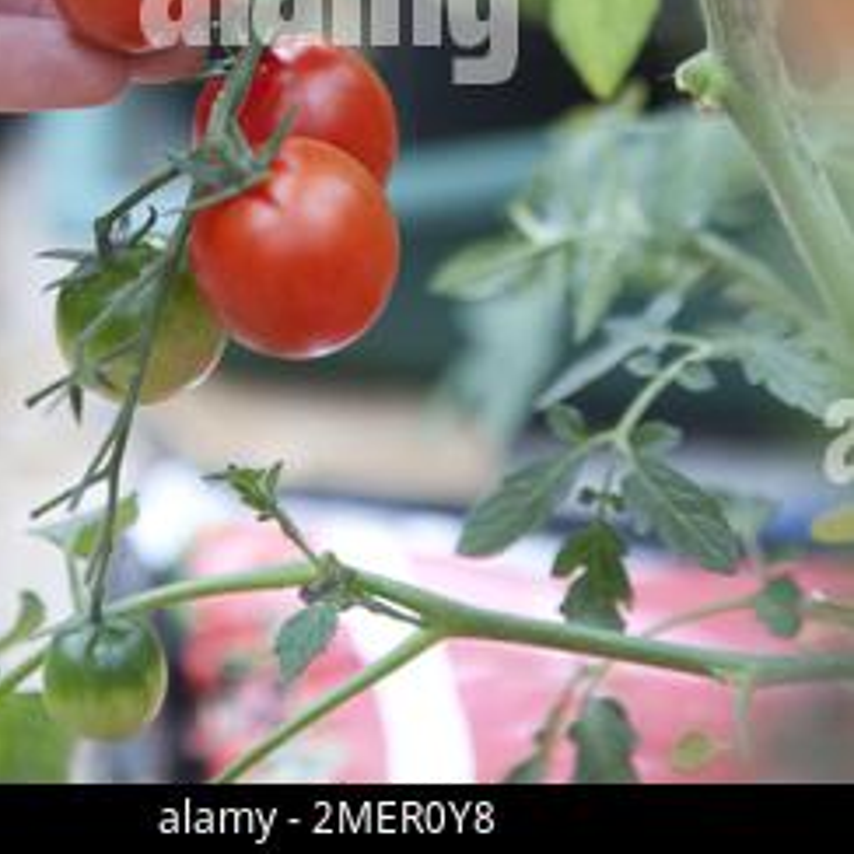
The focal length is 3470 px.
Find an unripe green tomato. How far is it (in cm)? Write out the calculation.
Position in the image: (124, 330)
Edges: (61, 295), (215, 362)
Apparent span = sqrt((215 - 61)^2 + (362 - 295)^2) = 168 px
Physical span: about 2.4 cm
Distance from the camera = focal length * physical span / apparent span = 3470 * 2.4 / 168 = 49.6 cm
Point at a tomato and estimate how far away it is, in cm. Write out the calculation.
Position in the image: (299, 253)
Edges: (239, 341), (362, 166)
Apparent span = sqrt((362 - 239)^2 + (341 - 166)^2) = 214 px
Physical span: about 2.9 cm
Distance from the camera = focal length * physical span / apparent span = 3470 * 2.9 / 214 = 47.0 cm
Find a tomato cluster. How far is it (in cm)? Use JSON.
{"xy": [302, 85], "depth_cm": 49.3}
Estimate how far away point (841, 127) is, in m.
0.62
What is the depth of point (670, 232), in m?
0.68
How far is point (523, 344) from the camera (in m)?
0.95
